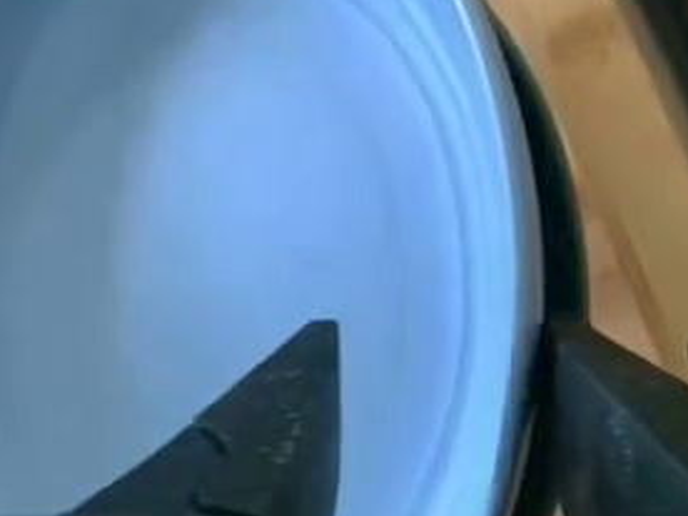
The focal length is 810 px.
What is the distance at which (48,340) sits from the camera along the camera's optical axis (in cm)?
21.3

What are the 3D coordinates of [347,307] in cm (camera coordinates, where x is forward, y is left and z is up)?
(16.7, -0.1, -1.0)

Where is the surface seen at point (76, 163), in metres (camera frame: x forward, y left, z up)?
(0.213, 0.070, 0.025)

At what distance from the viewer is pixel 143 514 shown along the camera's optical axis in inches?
2.35

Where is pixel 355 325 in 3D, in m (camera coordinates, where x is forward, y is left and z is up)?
(0.165, -0.002, -0.014)

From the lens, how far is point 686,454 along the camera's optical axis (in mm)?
68

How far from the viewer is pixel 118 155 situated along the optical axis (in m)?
0.208

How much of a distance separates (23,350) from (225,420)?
0.512 ft

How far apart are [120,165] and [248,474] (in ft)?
0.510

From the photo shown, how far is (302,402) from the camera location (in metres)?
0.079

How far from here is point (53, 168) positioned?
21.5 centimetres

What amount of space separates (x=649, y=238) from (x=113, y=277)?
13.0cm

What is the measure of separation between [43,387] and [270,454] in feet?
0.520

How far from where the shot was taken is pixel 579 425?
87 millimetres

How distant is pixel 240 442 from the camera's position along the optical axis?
0.071 metres

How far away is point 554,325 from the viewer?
0.100 m

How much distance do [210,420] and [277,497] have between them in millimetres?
14

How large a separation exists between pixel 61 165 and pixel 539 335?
0.504ft
